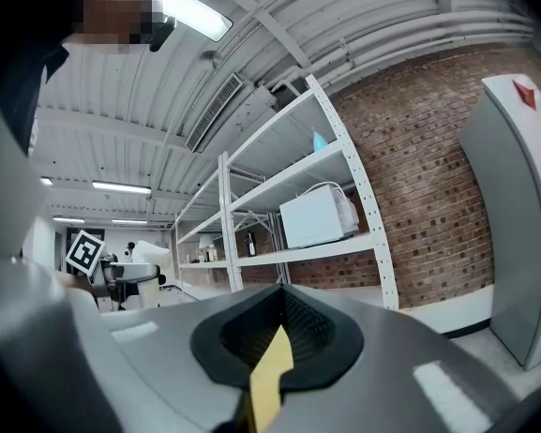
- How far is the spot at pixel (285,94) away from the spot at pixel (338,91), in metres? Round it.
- 0.58 metres.
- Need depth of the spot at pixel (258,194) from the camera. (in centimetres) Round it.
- 86 centimetres.
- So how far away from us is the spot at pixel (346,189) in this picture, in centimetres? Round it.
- 103 centimetres.
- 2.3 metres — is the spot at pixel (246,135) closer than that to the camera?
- Yes.
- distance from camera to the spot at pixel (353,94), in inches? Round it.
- 39 inches.
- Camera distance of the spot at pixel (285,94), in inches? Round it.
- 49 inches.
